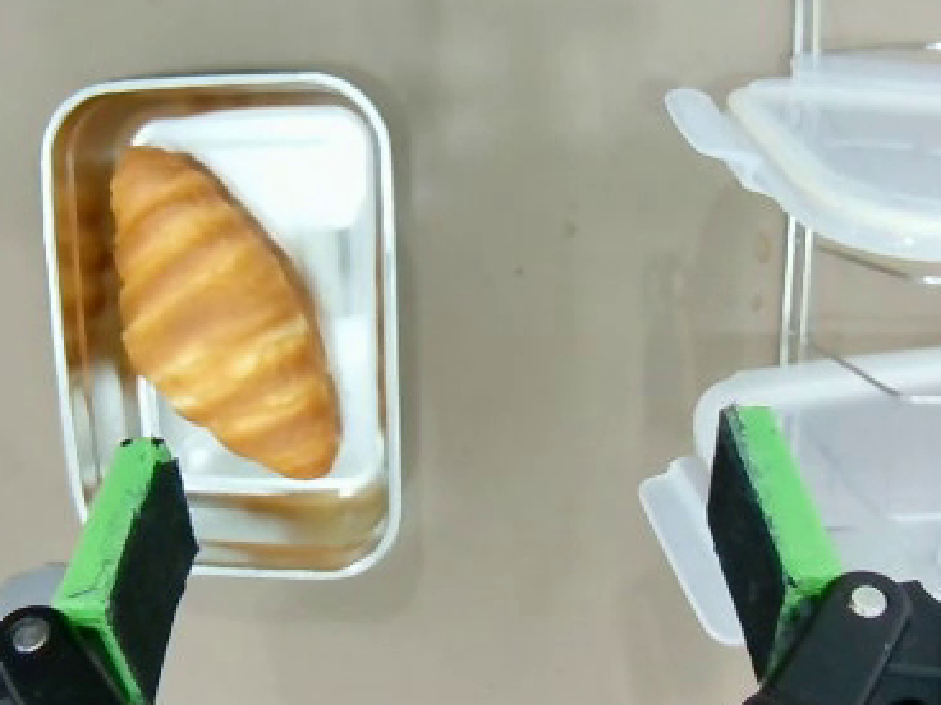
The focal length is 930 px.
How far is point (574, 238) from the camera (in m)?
0.362
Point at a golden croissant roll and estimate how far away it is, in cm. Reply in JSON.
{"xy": [218, 320], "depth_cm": 32.9}
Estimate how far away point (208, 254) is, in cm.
33.6
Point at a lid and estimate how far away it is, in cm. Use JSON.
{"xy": [924, 162], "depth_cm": 23.6}
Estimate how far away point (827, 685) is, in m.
0.076
